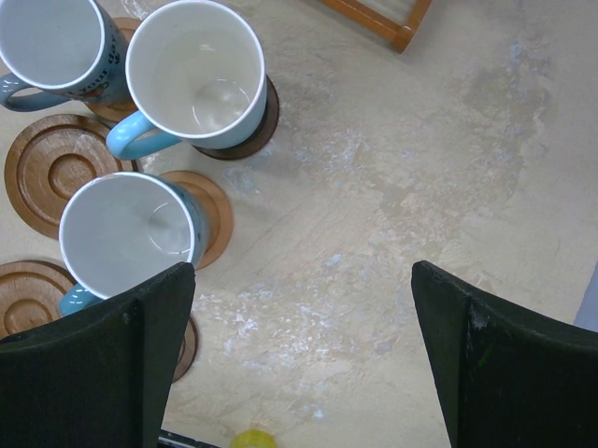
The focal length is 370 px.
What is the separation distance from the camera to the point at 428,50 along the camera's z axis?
1.095ft

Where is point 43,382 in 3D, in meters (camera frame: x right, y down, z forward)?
(-0.046, 0.027, 0.064)

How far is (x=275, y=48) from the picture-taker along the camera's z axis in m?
0.326

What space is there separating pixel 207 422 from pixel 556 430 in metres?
0.343

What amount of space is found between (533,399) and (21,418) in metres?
0.093

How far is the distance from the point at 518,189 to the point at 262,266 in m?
0.253

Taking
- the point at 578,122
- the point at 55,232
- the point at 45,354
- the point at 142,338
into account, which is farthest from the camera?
the point at 578,122

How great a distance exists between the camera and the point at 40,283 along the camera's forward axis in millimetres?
318

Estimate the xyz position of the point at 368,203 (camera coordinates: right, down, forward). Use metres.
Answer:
(0.059, -0.023, 0.340)

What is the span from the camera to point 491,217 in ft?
1.139

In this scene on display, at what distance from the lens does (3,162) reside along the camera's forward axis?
319 millimetres

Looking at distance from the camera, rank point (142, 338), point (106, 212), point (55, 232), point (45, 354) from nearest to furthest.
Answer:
point (45, 354)
point (142, 338)
point (106, 212)
point (55, 232)

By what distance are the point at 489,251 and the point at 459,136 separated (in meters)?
0.113

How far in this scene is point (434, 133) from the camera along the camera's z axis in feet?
1.113

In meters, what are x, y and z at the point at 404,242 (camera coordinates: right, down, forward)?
(0.093, 0.012, 0.344)

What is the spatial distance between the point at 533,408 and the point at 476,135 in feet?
1.048

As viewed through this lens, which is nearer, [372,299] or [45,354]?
[45,354]

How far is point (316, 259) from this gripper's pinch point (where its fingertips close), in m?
0.192

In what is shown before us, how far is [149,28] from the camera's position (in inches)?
8.57

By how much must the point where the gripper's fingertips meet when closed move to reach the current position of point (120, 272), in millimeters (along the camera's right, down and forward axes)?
(-128, 14, 105)

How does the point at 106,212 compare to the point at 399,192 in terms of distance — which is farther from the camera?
the point at 399,192

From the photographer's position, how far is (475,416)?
9.5 centimetres

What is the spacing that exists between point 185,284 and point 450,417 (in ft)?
0.330

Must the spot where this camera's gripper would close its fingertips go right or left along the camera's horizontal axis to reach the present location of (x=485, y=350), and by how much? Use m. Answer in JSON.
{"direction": "right", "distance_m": 0.045}

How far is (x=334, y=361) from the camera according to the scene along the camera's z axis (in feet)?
1.141

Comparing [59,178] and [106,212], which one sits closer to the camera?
[106,212]

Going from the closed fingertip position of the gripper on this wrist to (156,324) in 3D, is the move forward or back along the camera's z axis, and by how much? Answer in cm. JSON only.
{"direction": "back", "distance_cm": 3.8}
